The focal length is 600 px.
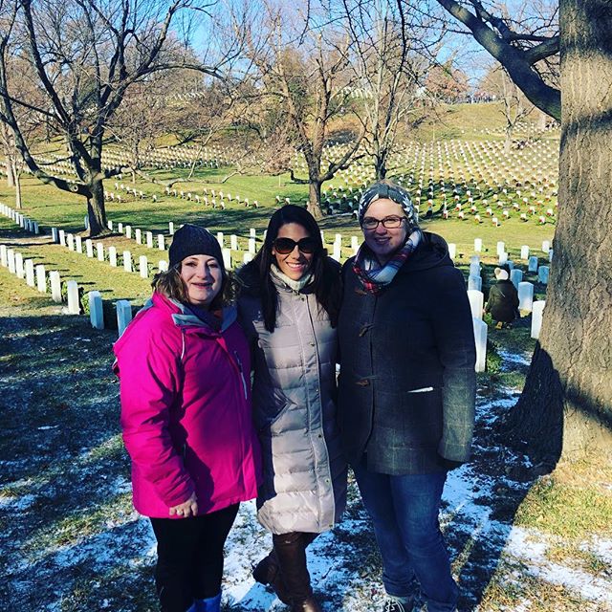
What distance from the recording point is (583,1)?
155 inches

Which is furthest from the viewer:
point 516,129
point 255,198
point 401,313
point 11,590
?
point 516,129

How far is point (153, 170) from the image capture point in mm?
40312

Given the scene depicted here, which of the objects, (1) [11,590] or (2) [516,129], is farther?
(2) [516,129]

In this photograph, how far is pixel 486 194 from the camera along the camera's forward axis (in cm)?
2869

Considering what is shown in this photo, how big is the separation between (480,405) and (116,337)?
16.5ft

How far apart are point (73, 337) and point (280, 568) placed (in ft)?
20.5

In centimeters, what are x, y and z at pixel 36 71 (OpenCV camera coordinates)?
(-757, -660, 1683)

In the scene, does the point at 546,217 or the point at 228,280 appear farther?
the point at 546,217

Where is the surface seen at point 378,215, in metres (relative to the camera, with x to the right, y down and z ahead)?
(0.29, -0.36, 2.39)

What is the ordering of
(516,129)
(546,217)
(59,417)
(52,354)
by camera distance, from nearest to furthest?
(59,417) < (52,354) < (546,217) < (516,129)

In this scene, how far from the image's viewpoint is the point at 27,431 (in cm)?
514

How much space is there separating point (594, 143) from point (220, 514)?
3.31 m

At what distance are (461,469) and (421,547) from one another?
1944mm

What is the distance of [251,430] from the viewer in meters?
2.45

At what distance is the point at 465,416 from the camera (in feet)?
7.61

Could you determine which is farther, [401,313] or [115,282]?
[115,282]

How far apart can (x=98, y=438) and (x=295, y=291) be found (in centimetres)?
319

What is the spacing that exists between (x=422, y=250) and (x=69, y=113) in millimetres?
18338

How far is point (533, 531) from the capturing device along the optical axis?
352 cm

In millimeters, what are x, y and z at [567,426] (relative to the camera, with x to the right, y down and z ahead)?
(1797, 831, 4113)

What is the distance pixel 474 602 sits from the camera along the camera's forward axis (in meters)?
2.91

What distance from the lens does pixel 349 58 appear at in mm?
20016
